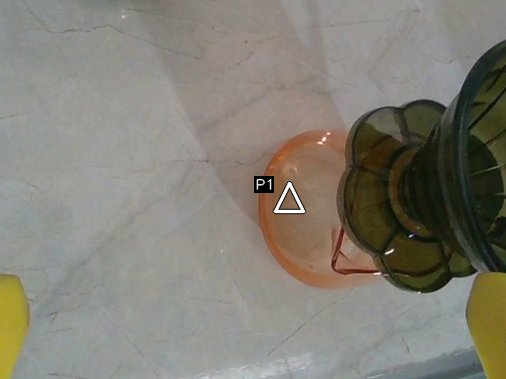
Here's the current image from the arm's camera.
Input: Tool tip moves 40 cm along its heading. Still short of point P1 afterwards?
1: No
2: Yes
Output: 1: No
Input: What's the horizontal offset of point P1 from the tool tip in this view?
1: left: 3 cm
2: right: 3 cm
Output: 2: right: 3 cm
